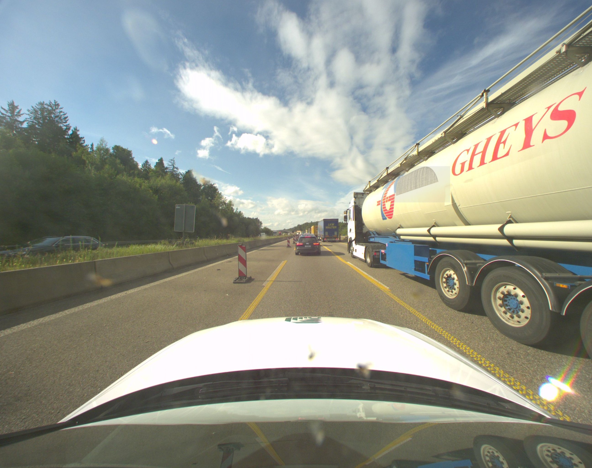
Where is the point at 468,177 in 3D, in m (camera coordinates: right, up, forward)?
(2.89, 0.93, 3.80)

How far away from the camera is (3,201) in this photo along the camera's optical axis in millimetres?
19679

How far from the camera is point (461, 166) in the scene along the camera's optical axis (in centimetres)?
393

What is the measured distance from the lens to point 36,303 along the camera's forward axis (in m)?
4.97

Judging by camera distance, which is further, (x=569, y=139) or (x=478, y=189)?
(x=478, y=189)

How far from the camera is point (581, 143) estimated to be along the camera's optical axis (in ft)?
7.36

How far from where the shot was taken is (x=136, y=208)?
116ft

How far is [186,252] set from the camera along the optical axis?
37.8 feet

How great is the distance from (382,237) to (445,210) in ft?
17.6

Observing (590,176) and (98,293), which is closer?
(590,176)

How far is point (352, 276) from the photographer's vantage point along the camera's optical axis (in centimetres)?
790

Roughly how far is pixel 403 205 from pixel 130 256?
9560 mm

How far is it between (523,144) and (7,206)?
112 ft

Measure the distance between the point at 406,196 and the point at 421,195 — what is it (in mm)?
798

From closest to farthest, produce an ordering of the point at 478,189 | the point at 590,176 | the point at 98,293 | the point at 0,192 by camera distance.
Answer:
the point at 590,176
the point at 478,189
the point at 98,293
the point at 0,192

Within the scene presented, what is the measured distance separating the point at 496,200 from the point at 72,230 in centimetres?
3993

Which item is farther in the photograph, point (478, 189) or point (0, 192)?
point (0, 192)

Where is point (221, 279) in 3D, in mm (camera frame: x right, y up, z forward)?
(-2644, -1548, 7450)

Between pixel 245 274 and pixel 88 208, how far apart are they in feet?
107

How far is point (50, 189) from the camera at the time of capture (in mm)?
23044

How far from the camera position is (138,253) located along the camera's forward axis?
8.56 metres

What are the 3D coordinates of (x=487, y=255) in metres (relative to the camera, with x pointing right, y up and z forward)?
(3.57, -0.43, 4.22)

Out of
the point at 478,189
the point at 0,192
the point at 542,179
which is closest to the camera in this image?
the point at 542,179
